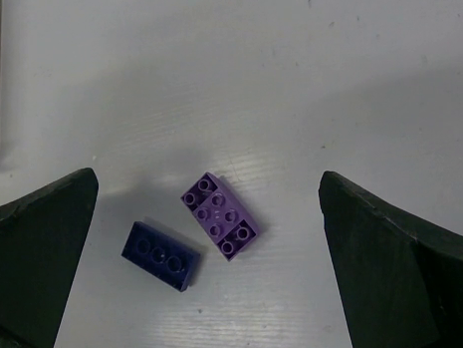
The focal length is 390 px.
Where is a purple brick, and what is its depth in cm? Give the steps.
Pixel: (215, 207)
Edge pixels: (196, 183), (246, 247)
Apparent size = √((246 − 196)² + (247 − 183)²) = 81 px
Actual size ≈ 6.2 cm
Depth = focal length × actual size / apparent size = 390 × 6.2 / 81 = 29.9 cm
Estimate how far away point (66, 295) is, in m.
0.122
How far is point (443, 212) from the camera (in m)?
0.267
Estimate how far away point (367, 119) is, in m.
0.296
